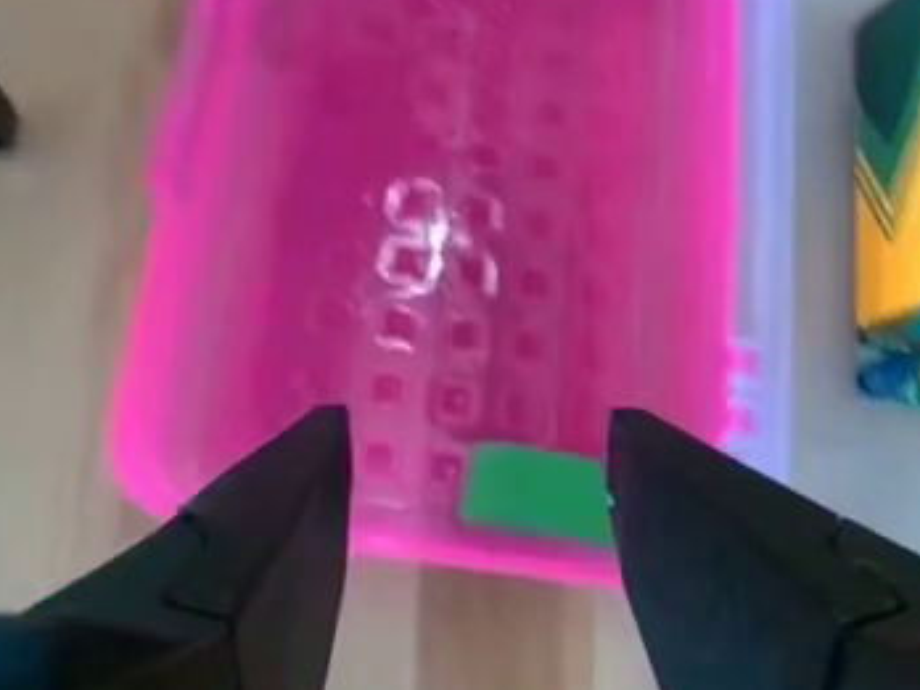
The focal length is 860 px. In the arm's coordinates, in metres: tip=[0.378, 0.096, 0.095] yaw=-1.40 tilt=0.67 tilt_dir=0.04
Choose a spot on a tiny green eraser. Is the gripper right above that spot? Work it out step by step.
Tiny green eraser: pixel (530, 490)
Spot straight below the gripper: (418, 512)
Gap right in the picture ≈ 0.025 m
Gap up in the picture ≈ 0.005 m
Picture right, in the arm's axes = (cos(yaw), sin(yaw)) = (cos(-1.40), sin(-1.40)) = (0.170, -0.985)
Picture up, in the arm's axes = (-sin(yaw), cos(yaw)) = (0.985, 0.170)
Move = gap right · picture right + gap up · picture up = 0.025 · (0.170, -0.985) + 0.005 · (0.985, 0.170) = (0.009, -0.024) m
Goal = tip + move = (0.378, 0.096) + (0.009, -0.024) = (0.387, 0.072) m
Length of the move = √(0.009² + (-0.024)²) = 0.026 m
Lined up (within 0.02 m)? 0.026 ≥ 0.02, so no
